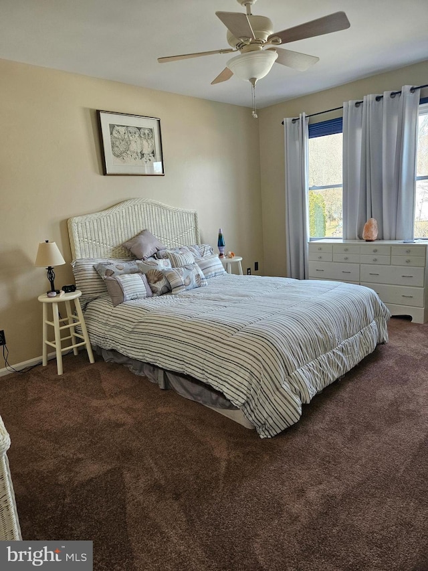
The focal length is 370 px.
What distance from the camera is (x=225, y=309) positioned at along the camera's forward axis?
281 centimetres

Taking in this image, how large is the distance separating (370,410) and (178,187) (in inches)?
128

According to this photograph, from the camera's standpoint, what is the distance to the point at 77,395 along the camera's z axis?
2793mm

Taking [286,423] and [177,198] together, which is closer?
[286,423]

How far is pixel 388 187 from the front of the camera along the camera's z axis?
4188mm

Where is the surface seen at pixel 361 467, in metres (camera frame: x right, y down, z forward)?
(0.74, 0.91, 1.86)

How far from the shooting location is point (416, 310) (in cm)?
392

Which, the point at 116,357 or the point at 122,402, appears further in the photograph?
the point at 116,357

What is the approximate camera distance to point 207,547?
1.46m

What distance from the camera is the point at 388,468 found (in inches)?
72.5

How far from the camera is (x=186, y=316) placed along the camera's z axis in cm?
271

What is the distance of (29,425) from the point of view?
95.4 inches

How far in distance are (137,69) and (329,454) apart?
11.7 ft

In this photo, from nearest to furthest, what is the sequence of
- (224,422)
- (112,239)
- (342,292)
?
1. (224,422)
2. (342,292)
3. (112,239)

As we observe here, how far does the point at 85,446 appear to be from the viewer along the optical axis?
2.16 metres

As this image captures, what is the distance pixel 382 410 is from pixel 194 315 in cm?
139

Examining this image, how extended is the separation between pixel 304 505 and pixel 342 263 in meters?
3.26

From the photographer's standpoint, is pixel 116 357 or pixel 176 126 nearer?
pixel 116 357

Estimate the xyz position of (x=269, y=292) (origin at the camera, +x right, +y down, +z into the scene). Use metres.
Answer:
(0.49, 0.06, 3.24)

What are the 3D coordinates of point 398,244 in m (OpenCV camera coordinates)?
(1.96, -0.43, 3.93)

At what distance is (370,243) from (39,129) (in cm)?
354

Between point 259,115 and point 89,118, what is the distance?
8.79 ft

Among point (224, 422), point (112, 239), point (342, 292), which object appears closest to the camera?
point (224, 422)
